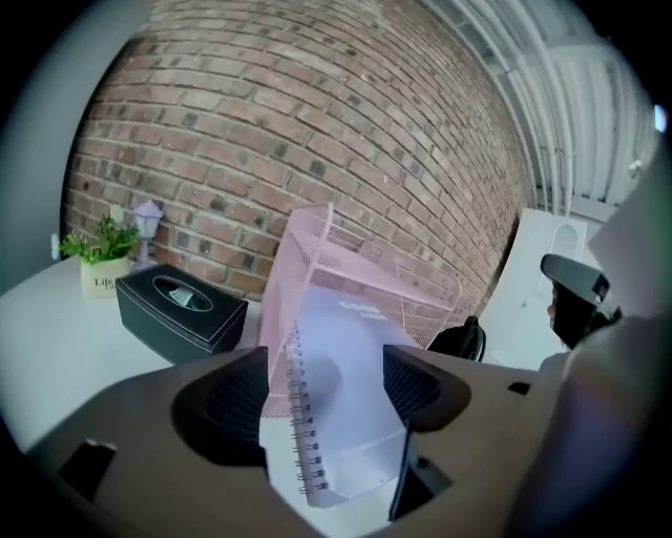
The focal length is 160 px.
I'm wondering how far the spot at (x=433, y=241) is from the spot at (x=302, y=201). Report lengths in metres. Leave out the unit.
0.519

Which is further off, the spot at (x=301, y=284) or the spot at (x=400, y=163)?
spot at (x=400, y=163)

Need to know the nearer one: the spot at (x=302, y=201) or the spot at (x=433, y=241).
spot at (x=302, y=201)

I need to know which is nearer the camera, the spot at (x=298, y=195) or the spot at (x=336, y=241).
spot at (x=298, y=195)

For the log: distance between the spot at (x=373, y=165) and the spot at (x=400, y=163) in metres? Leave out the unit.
0.103

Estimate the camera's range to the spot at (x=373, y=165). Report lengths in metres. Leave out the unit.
0.400

